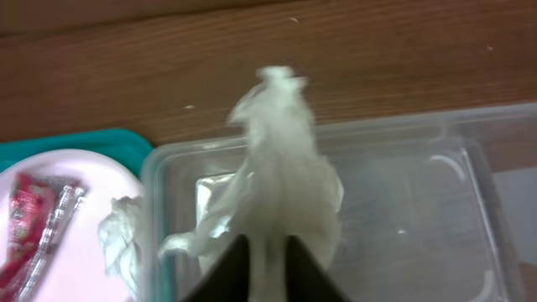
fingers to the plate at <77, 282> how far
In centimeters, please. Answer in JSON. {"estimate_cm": 26.4}
